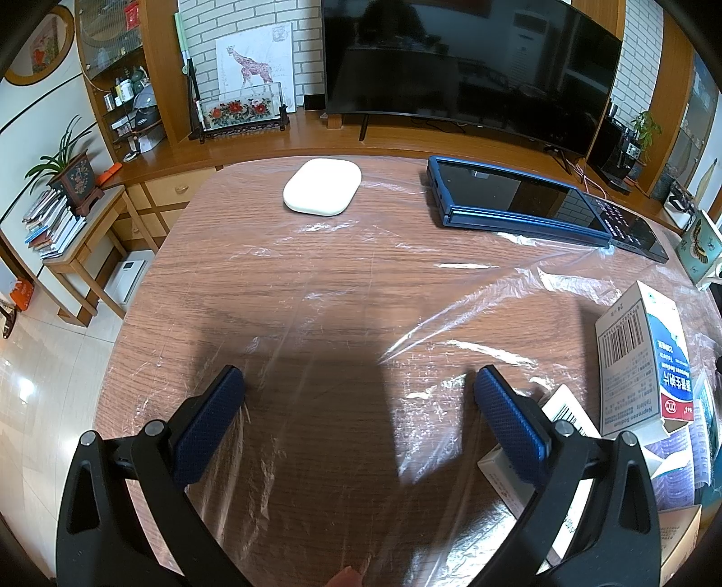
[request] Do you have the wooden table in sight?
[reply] Yes.
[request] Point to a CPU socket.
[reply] Not in frame.
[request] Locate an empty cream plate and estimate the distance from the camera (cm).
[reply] No empty cream plate in view.
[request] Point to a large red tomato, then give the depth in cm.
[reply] Large red tomato not visible.
